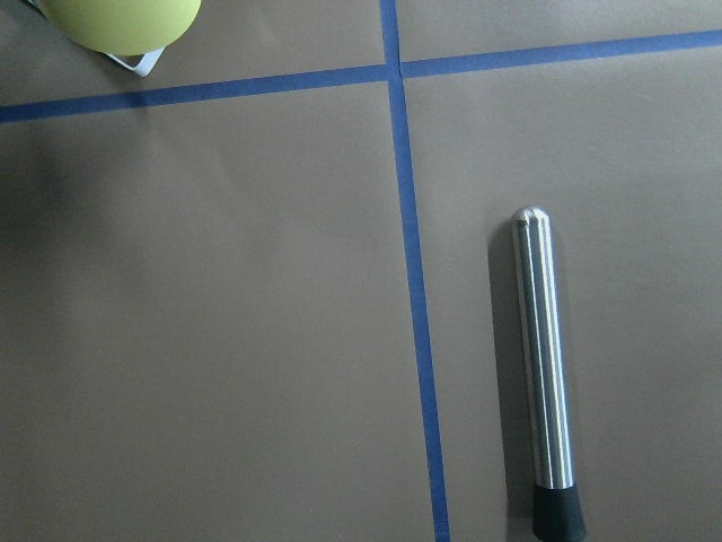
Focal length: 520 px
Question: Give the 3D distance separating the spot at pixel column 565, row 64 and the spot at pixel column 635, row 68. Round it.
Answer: 2 inches

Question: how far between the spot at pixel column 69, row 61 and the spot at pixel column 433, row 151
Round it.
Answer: 9 inches

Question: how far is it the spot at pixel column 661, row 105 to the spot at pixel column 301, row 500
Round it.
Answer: 13 inches

